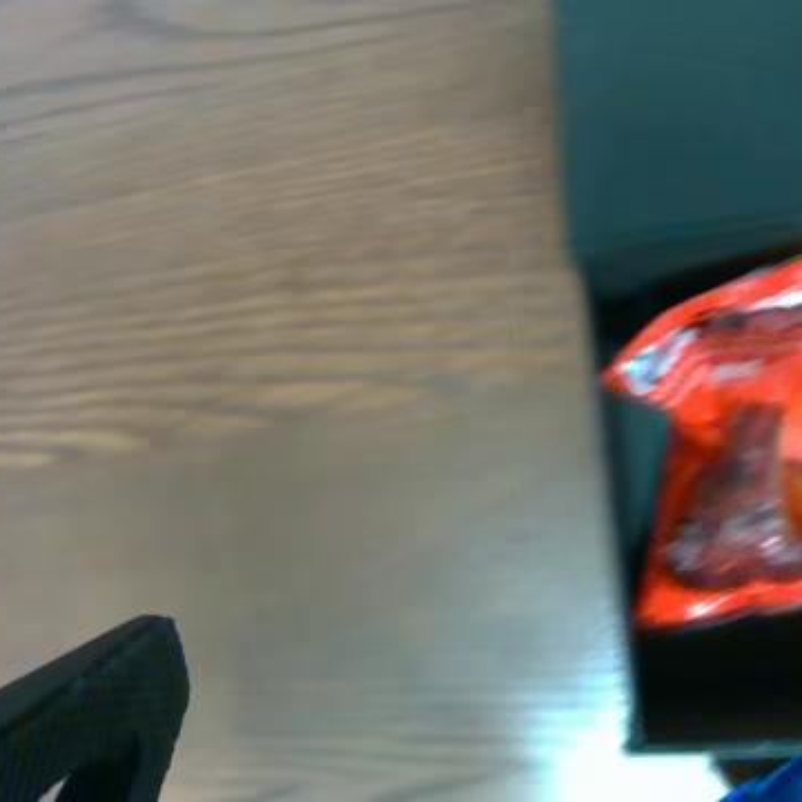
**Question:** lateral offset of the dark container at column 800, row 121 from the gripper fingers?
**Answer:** 109 millimetres to the right

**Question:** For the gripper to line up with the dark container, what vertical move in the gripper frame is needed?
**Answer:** 48 millimetres up

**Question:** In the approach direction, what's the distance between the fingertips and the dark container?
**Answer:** 219 millimetres

